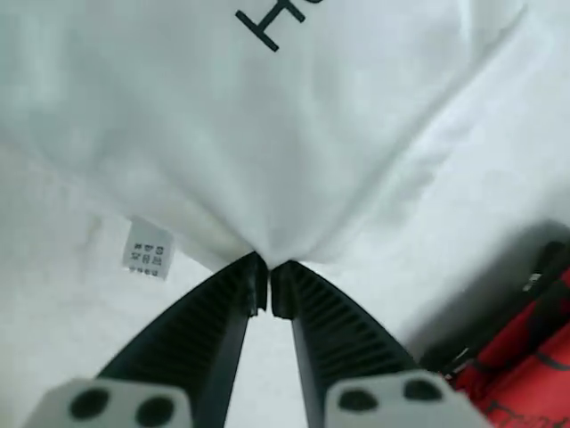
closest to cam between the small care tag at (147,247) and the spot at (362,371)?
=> The spot at (362,371)
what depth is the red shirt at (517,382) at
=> Around 0.169 m
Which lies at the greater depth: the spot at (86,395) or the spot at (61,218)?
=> The spot at (61,218)
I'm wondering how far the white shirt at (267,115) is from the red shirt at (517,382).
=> Around 0.152 m
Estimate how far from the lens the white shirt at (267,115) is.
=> Around 0.157 m
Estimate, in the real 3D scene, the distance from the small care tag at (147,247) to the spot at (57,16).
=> Around 0.093 m
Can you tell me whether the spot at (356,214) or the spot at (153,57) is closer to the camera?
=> The spot at (153,57)
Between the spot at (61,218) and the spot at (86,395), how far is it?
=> Around 0.121 m
